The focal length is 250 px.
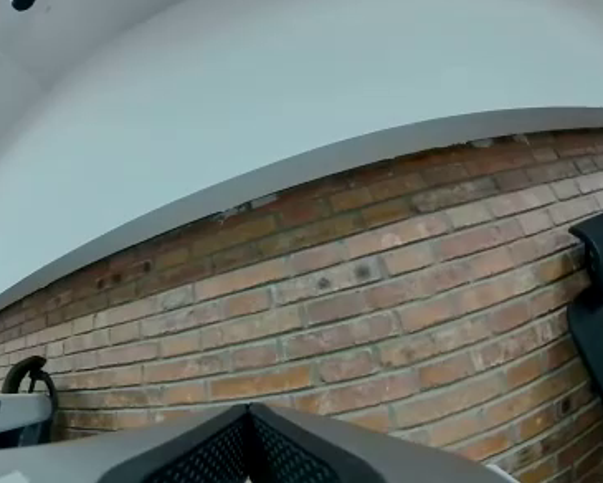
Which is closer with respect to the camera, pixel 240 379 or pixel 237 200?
pixel 240 379

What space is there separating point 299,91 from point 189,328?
61.5 centimetres

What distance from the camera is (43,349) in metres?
0.531

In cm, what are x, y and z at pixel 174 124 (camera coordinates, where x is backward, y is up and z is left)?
(-59.8, 32.5, 32.5)

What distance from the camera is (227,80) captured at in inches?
25.24

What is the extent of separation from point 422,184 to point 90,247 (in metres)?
0.838

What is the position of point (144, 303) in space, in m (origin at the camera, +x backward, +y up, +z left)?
(-0.553, -0.154, 0.407)

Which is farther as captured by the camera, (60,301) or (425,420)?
(60,301)

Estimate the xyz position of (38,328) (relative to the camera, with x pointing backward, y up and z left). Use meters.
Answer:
(-0.567, -0.284, 0.955)

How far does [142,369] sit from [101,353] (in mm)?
169

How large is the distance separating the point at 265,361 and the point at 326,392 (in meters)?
0.139

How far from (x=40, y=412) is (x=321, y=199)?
607mm

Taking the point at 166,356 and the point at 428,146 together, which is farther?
the point at 428,146

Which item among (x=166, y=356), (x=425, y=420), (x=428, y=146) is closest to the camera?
(x=425, y=420)

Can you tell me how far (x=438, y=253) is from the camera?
0.516 meters

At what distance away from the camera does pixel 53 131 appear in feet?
2.608

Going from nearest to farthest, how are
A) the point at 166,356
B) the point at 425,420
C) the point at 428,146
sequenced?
the point at 425,420 < the point at 166,356 < the point at 428,146

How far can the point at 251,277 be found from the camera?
1.789ft

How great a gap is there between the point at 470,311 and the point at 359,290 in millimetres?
234

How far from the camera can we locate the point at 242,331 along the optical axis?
1.633 feet

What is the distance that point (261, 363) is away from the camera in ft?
1.528

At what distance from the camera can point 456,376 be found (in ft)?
1.359

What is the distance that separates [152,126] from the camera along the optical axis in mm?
617
